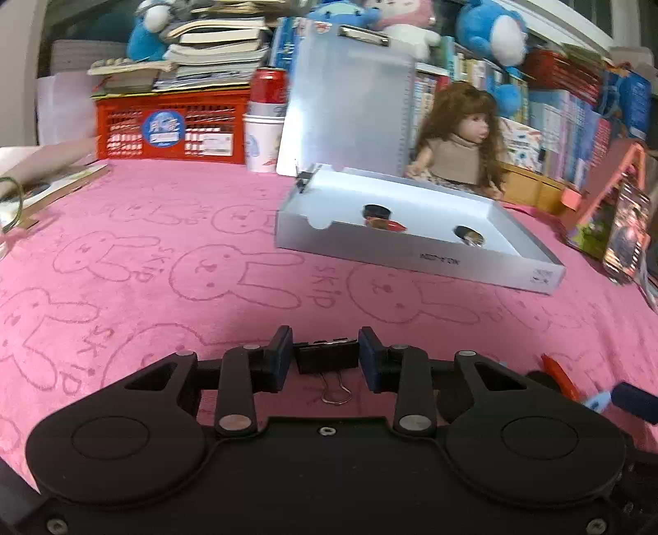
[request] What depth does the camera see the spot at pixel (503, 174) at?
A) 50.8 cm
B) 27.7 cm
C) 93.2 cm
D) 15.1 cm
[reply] A
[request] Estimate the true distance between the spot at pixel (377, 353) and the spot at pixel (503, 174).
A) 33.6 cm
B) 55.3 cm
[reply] B
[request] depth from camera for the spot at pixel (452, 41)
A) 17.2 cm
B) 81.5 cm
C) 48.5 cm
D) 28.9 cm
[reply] C
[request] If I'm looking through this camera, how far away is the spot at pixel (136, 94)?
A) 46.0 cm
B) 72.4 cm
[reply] A
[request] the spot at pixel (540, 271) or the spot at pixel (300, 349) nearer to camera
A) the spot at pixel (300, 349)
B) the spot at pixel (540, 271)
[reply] A
